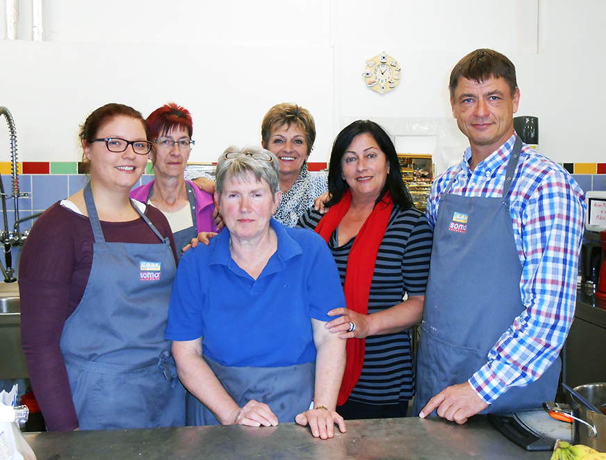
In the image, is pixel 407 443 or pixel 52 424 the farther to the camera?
pixel 52 424

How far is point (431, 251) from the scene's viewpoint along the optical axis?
175 centimetres

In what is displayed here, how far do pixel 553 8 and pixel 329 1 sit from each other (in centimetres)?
176

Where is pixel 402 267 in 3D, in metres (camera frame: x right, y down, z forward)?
(0.37, 0.14, 1.82)

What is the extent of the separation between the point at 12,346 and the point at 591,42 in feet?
15.0

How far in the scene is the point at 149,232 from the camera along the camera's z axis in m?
1.69

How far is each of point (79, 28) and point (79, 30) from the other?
1 centimetres

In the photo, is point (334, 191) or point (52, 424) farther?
point (334, 191)

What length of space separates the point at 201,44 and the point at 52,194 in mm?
1531

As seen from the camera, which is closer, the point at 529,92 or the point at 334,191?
the point at 334,191

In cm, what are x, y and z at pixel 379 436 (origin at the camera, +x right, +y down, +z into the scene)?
(18, 49, 118)

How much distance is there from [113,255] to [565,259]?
4.28 feet

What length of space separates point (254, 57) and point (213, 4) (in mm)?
522

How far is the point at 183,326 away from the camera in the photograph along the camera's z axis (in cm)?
156

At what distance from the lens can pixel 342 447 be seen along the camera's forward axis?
1.14 metres

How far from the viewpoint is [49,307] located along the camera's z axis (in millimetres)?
1433

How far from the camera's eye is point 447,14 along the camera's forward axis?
390 cm

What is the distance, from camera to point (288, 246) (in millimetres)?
1597

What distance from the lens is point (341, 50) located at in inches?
146

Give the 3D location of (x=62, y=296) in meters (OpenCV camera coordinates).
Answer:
(-0.71, 0.20, 1.45)

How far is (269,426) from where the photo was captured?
50.0 inches

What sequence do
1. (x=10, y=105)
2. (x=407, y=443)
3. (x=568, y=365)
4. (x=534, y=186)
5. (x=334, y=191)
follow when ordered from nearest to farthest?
1. (x=407, y=443)
2. (x=534, y=186)
3. (x=334, y=191)
4. (x=568, y=365)
5. (x=10, y=105)

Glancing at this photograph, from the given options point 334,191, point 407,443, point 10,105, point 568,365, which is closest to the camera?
point 407,443
